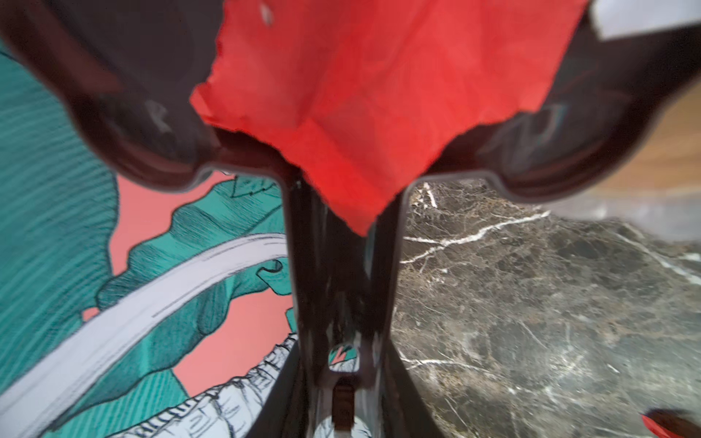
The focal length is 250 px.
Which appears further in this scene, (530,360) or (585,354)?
(530,360)

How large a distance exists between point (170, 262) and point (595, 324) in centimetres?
48.0

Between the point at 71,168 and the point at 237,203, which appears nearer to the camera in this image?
the point at 71,168

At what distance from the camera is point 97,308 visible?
0.815 feet

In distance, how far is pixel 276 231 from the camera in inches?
15.64

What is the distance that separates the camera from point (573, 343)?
0.275 m

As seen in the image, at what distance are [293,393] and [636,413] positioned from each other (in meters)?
0.390

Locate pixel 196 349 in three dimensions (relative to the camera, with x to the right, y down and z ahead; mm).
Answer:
(-179, 157, 300)

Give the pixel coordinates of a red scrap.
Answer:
(341, 95)

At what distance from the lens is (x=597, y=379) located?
0.873ft

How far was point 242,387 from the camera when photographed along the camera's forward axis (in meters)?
0.328

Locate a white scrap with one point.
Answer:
(641,18)

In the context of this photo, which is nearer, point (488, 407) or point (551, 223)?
point (551, 223)

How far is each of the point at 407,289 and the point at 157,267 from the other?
358mm

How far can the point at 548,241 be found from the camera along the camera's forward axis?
0.279m

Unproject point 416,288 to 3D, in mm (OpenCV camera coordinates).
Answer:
(120, 118, 408)

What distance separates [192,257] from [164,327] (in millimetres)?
79

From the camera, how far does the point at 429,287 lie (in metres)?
0.391

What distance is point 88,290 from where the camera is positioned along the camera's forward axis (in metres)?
0.246
